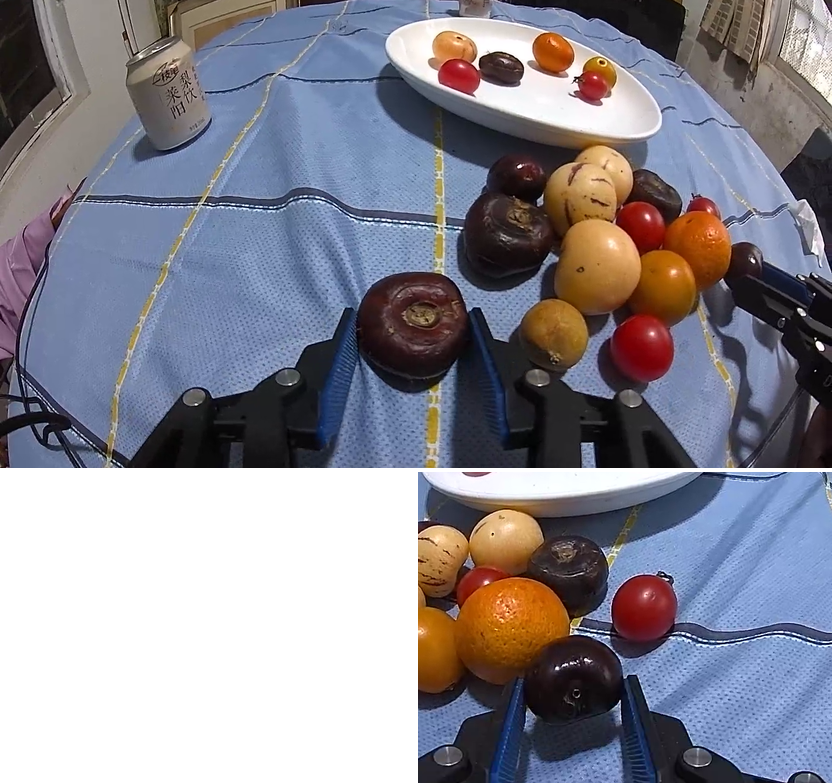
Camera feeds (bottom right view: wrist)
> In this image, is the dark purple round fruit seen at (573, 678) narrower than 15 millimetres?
No
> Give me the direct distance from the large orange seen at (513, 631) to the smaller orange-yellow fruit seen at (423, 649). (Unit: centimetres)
Approx. 4.2 centimetres
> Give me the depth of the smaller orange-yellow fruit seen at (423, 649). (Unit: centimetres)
Approx. 14.4 centimetres
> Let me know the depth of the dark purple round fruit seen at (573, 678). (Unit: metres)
Approx. 0.111 metres
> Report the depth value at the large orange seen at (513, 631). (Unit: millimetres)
Approx. 134 millimetres
